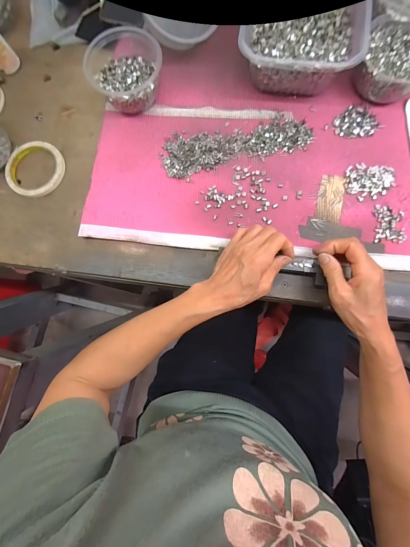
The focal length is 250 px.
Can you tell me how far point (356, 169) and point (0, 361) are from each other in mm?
660

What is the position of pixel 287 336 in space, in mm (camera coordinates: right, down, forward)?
(188, 143, 579)

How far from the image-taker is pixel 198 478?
23.8 centimetres

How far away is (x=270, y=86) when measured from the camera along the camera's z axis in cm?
39.9

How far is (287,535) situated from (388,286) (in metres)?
0.323

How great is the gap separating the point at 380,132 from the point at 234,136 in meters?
0.227

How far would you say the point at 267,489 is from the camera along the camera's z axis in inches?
10.09

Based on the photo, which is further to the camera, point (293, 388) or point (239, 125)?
point (293, 388)

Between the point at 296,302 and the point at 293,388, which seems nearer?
the point at 296,302

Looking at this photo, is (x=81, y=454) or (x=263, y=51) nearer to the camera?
(x=81, y=454)

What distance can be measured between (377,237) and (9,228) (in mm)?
577

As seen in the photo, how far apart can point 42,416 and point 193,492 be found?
0.166m

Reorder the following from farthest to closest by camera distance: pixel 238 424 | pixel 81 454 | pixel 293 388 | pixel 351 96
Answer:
pixel 293 388 → pixel 351 96 → pixel 238 424 → pixel 81 454

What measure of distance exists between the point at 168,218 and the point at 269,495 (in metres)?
0.359

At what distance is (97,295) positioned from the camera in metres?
1.054

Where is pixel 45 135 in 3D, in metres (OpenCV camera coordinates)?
(-0.279, -0.241, 0.443)

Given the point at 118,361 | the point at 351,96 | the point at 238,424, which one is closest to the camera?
the point at 118,361

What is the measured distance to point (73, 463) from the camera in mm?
216

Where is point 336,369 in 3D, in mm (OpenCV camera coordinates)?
(259, 188, 499)

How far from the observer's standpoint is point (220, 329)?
585 mm

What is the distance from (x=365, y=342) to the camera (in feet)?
1.018

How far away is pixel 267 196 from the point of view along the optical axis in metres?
0.391

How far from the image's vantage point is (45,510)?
0.589 feet
